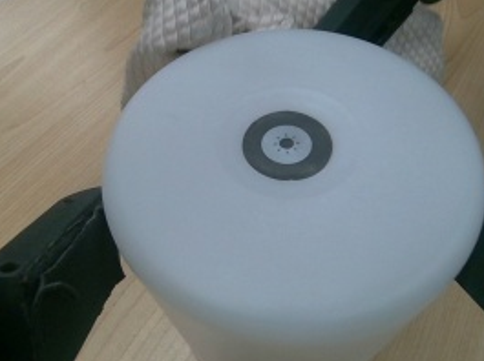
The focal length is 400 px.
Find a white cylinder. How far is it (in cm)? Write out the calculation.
Pixel: (296, 175)
Edges: (165, 70), (411, 316)
Span in the image = sqrt((411 - 165)**2 + (316 - 70)**2) = 348 px
Physical span ~ 6.7 cm
Depth = focal length * physical span / span in the image = 400 * 6.7 / 348 = 7.7 cm
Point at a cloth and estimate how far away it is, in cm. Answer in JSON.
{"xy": [201, 10], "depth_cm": 11.5}
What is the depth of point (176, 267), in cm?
6.2
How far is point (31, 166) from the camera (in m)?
0.24
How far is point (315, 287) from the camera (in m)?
0.06
